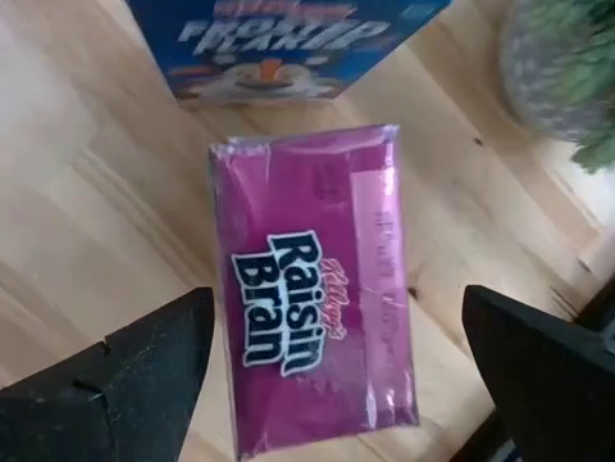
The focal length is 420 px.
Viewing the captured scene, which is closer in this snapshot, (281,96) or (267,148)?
(267,148)

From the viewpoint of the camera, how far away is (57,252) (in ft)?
0.64

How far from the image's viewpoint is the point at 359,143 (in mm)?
92

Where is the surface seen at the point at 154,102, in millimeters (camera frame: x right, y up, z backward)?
(-72, 61, -196)

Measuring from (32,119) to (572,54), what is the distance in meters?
0.23

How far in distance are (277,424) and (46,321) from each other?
156 millimetres

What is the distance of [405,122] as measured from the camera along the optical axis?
0.22 metres

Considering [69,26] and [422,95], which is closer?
[69,26]

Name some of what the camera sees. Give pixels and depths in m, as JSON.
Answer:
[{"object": "purple box", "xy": [315, 289], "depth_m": 0.090}, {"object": "blue box", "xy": [272, 40], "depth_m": 0.111}]

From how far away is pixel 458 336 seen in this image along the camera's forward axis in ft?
0.78

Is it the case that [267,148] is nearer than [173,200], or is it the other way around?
[267,148]

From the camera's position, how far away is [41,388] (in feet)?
0.19

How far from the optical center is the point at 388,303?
9.4cm

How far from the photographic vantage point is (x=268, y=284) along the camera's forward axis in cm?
8.8

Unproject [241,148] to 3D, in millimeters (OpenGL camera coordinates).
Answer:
(-14, 17, -87)

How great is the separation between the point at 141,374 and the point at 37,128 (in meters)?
0.17

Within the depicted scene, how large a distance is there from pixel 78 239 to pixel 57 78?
0.07 meters

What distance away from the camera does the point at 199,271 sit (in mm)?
207
